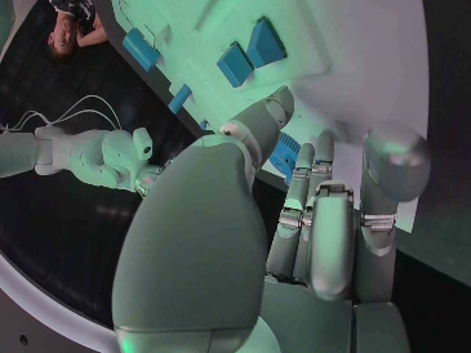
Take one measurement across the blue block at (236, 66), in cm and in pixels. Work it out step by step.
Actual size: about 2.1 cm
Edges: (226, 52), (245, 79)
Size in pixels = sqrt((245 - 226)^2 + (79 - 52)^2) = 33 px
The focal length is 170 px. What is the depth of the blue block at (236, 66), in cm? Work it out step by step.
Distance = focal length * actual size / size in pixels = 170 * 2.1 / 33 = 10.8 cm
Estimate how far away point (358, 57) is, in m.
0.073
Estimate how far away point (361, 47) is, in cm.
6.7
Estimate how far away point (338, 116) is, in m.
0.113
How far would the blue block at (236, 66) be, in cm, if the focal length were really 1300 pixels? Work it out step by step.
Distance = focal length * actual size / size in pixels = 1300 * 2.1 / 33 = 82.7 cm
